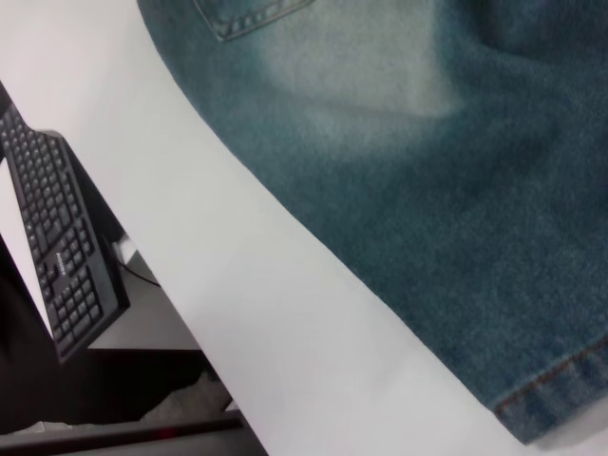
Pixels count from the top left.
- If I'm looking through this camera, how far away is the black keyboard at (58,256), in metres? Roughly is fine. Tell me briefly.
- Somewhere near 0.76 meters.
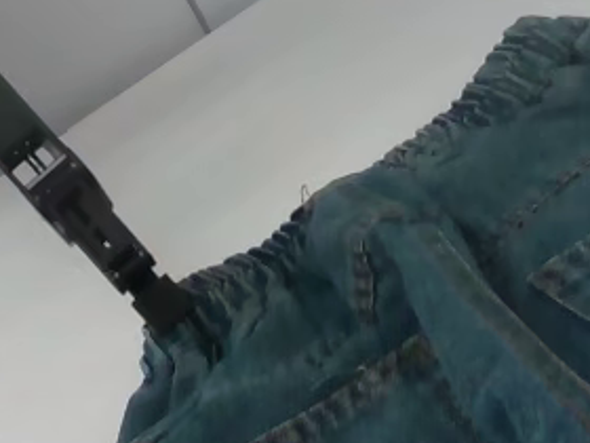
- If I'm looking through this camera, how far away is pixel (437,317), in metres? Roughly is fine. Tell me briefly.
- Somewhere near 0.47 meters.
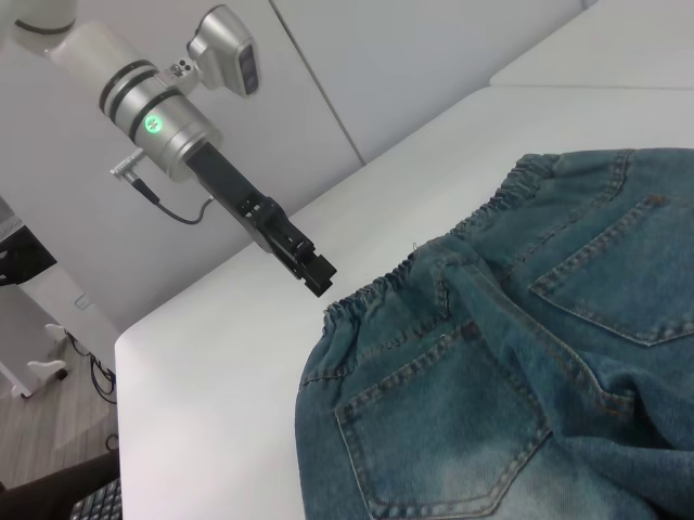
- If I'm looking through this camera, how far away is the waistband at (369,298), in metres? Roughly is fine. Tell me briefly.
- Somewhere near 0.57 meters.
